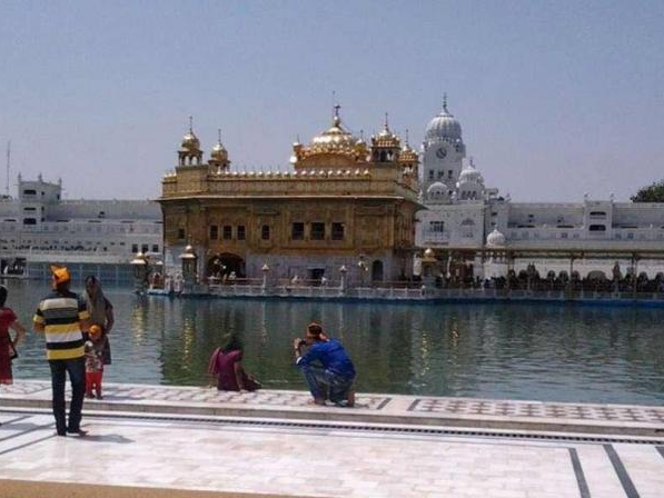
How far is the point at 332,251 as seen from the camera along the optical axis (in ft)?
179

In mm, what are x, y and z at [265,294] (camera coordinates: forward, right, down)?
(49519, -3190, 2152)

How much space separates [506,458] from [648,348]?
17873mm

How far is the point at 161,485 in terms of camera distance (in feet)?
25.6

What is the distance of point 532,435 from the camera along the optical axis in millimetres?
10368

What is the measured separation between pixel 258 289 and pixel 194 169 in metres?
10.7

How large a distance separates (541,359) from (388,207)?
32.0m

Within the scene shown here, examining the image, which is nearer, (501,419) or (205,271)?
(501,419)

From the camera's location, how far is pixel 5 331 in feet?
34.6

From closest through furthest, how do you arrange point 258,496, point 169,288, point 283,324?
point 258,496 → point 283,324 → point 169,288

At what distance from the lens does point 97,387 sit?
11866 millimetres

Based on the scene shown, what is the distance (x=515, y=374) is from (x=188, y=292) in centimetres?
3315

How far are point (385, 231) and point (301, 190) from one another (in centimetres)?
516

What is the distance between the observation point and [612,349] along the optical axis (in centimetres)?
2536

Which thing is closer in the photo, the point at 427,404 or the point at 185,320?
the point at 427,404

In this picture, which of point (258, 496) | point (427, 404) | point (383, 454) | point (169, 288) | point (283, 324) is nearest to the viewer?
point (258, 496)

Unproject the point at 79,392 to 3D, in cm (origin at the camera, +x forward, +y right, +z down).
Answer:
(984, -240, 137)

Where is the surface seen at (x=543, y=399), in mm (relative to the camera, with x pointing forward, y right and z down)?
(16068, 3263, 2327)

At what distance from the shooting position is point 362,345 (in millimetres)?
25155

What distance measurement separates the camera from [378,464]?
346 inches

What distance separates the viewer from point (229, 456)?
29.5ft

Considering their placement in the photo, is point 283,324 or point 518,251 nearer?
point 283,324

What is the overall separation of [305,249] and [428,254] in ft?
22.4
